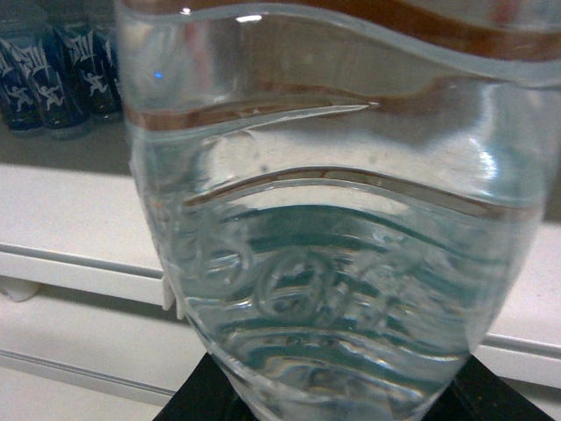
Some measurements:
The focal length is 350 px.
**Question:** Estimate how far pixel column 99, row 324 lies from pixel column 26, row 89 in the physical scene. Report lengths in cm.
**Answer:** My estimate is 38.3 cm.

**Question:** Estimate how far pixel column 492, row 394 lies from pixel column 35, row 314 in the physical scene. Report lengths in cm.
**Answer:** My estimate is 75.3 cm.

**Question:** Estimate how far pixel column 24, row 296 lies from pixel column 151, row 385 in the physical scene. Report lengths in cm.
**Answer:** My estimate is 31.4 cm.

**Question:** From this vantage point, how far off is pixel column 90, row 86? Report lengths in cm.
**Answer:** I'd say 51.6 cm.

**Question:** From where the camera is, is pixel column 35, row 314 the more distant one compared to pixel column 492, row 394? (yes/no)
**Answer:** yes

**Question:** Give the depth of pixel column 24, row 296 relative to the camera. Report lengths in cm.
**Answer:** Approximately 63.6 cm.

